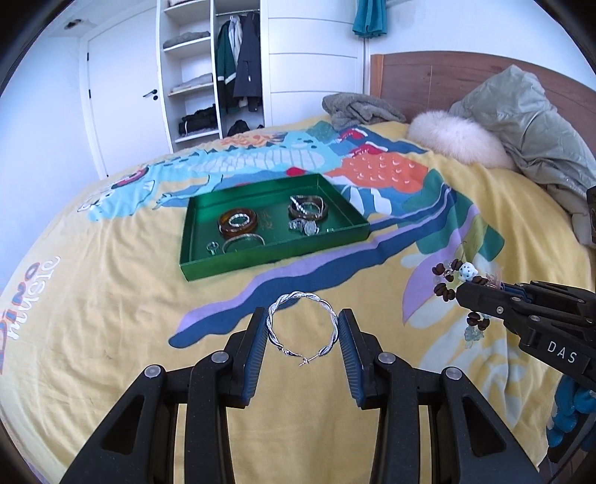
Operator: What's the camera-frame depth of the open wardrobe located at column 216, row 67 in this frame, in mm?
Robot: Somewhere near 1093 mm.
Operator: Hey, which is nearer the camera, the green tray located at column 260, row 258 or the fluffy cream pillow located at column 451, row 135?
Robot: Should be the green tray.
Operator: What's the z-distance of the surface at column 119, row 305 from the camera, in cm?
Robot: It's roughly 26.5 cm from the lens.
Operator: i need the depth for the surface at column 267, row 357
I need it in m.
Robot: 0.228 m from the camera.
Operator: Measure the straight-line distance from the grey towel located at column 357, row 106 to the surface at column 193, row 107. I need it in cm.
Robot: Best guess: 157.6 cm.
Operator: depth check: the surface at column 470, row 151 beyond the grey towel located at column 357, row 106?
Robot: no
